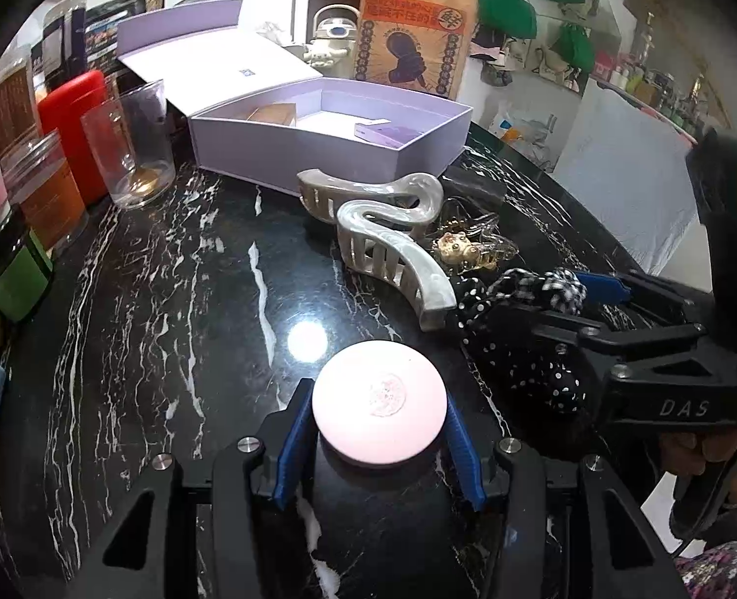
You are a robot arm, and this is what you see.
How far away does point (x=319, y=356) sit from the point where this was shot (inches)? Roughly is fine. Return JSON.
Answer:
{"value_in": 6}
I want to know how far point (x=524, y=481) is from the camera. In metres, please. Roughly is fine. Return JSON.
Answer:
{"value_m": 0.06}
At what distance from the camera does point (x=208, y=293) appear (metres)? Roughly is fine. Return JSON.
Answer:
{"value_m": 0.16}
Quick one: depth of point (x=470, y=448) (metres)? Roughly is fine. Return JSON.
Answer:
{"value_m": 0.08}
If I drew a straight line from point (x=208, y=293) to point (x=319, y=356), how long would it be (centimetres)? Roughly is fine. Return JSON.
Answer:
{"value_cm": 8}
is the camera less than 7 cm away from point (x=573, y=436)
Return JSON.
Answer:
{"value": false}
